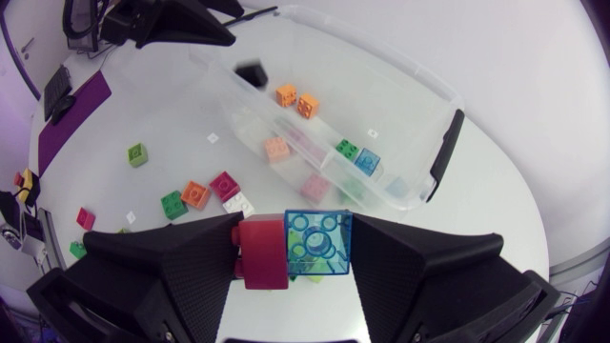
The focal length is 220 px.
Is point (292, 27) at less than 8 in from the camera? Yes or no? no
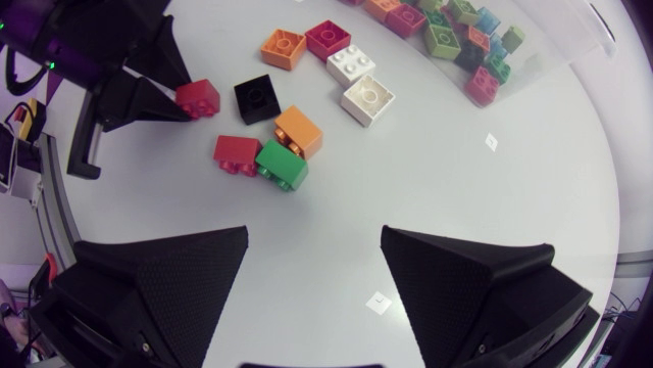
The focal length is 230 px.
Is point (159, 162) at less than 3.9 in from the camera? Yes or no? no
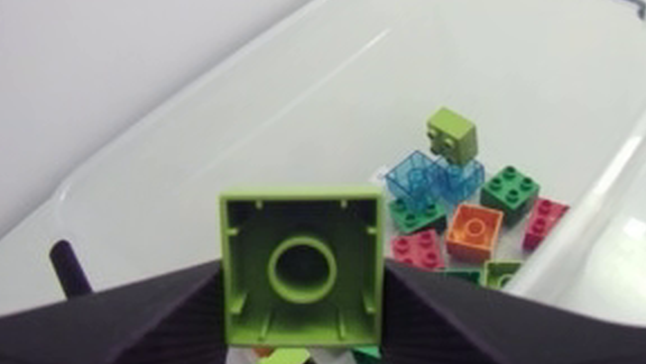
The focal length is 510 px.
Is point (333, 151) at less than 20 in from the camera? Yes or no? yes
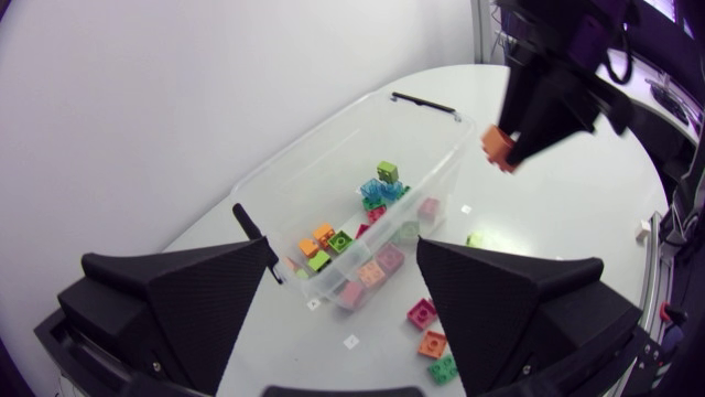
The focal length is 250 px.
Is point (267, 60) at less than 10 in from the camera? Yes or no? no
